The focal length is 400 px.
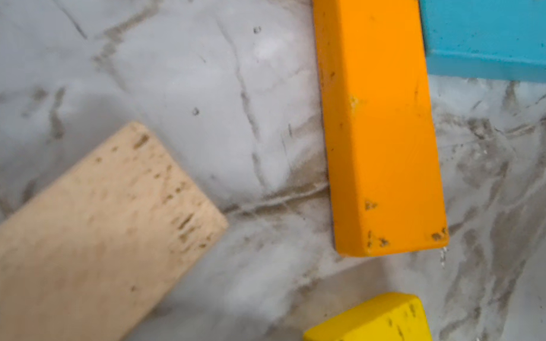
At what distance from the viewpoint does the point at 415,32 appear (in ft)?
0.38

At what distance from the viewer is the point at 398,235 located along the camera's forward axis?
101 mm

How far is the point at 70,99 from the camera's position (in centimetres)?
9.2

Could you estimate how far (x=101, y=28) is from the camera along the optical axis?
9.7 cm

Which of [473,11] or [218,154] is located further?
[473,11]

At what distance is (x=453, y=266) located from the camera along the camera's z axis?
0.12 m

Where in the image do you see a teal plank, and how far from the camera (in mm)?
(508, 20), 130 mm

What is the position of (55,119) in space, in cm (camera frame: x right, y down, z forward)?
(-4.8, -1.0, 9.0)

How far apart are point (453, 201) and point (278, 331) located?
70mm

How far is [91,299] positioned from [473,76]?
0.428 feet

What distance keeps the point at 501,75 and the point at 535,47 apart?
0.51 inches

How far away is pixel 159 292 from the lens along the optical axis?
0.259 ft

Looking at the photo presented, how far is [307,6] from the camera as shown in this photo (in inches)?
4.69

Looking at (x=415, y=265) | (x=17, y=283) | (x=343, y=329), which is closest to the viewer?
(x=17, y=283)

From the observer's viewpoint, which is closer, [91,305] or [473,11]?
[91,305]

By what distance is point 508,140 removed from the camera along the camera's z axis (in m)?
0.14

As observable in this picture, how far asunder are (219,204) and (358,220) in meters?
0.04

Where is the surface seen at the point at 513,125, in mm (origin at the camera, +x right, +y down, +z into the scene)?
(89, -15, 145)

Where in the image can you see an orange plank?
(378, 85)
